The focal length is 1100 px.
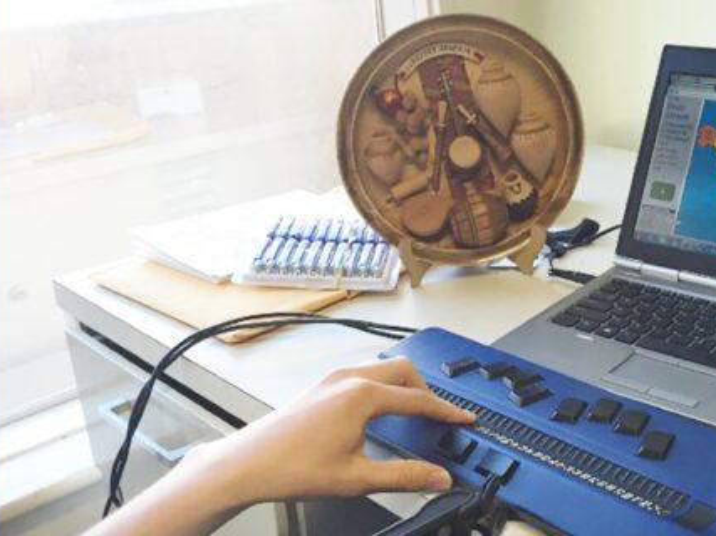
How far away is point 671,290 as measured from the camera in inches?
40.4

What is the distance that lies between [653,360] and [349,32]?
3.04ft

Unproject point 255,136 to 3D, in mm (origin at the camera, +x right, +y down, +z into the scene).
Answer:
(-145, -190, 1622)

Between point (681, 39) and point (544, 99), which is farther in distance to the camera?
point (681, 39)

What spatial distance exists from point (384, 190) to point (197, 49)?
46 cm

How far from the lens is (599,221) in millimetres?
1336

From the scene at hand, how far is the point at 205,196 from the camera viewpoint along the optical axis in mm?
1609

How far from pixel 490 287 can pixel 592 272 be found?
0.38 ft

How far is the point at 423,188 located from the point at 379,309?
0.14 m

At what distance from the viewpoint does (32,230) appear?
56.6 inches

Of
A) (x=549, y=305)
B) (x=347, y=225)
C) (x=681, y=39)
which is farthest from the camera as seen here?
(x=681, y=39)

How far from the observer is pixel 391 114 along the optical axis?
1.15m

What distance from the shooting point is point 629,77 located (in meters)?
1.62

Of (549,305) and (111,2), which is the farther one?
(111,2)

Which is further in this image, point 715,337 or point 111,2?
point 111,2

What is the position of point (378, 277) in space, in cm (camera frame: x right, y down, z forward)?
(2, 1, 116)

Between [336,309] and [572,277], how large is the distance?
0.25 meters

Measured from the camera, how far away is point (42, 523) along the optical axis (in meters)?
1.52

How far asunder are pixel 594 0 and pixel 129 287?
0.85 meters

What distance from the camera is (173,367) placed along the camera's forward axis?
3.48 feet

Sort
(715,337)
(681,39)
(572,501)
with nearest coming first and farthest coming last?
(572,501) → (715,337) → (681,39)

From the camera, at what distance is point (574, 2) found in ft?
5.46

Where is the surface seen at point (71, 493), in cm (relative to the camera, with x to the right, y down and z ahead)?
(-37, 29, 150)
